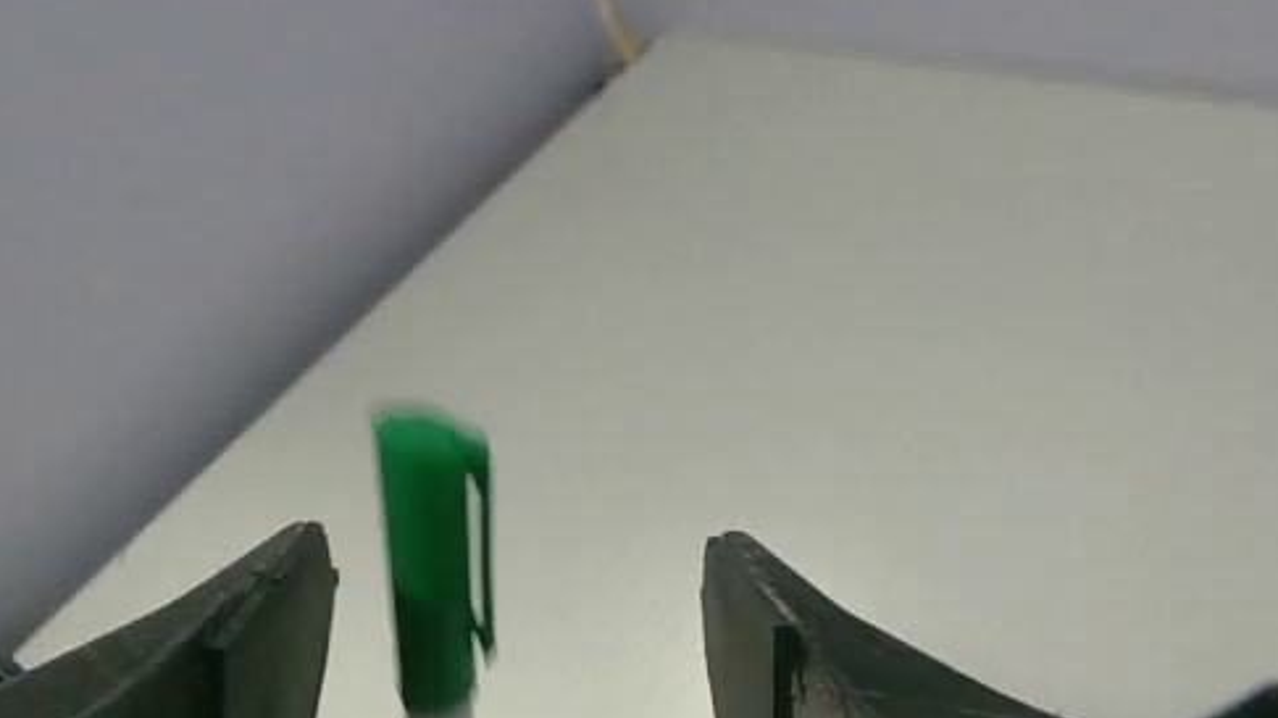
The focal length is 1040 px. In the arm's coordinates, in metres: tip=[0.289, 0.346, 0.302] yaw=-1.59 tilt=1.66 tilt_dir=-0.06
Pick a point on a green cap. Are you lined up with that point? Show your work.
Green cap: pixel (429, 456)
Where the gripper would land if lowered vertically: (537, 540)
Error right in the picture ≈ -0.002 m
Error up in the picture ≈ -0.006 m (measured in the arm's xy plane; from this camera angle, the point appears above the landing spot)
Picture right, in the arm's axes = (cos(yaw), sin(yaw)) = (cos(-1.59), sin(-1.59)) = (-0.019, -1.000)
Picture up, in the arm's axes = (-sin(yaw), cos(yaw)) = (1.000, -0.019)
Move = error right × picture right + error up × picture up = -0.002 × (-0.019, -1.000) + (-0.006) × (1.000, -0.019) = (-0.006, 0.002) m
Goal = tip + move = (0.289, 0.346) + (-0.006, 0.002) = (0.283, 0.348) m
Length of the move = √((-0.006)² + 0.002²) = 0.006 m
Lined up (within 0.02 m)? 0.006 < 0.02, so yes
